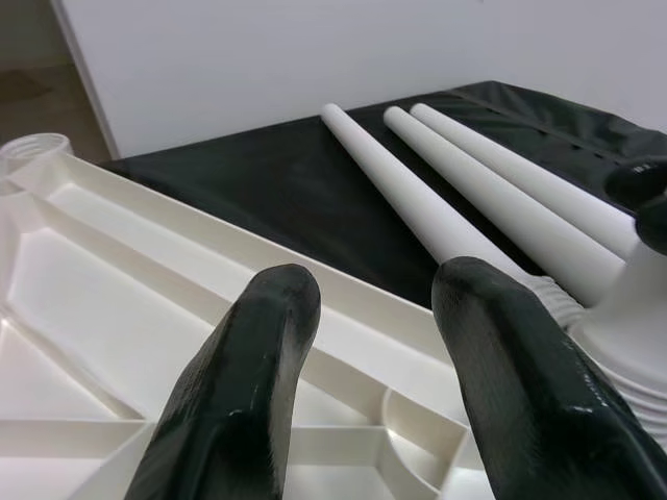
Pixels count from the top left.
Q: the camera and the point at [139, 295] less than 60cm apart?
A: yep
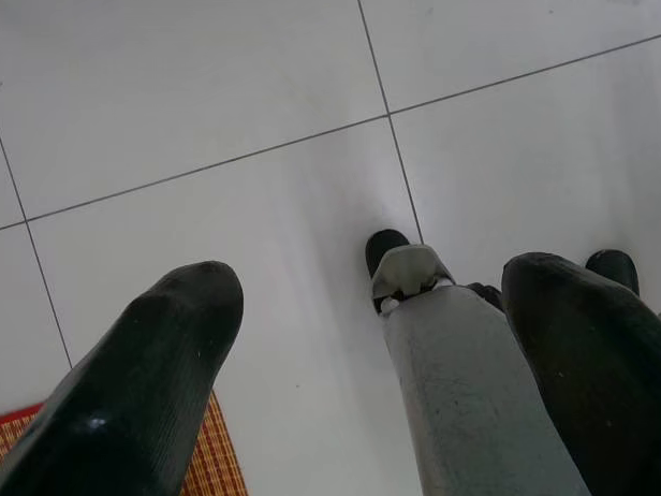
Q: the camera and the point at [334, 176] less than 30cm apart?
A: nope
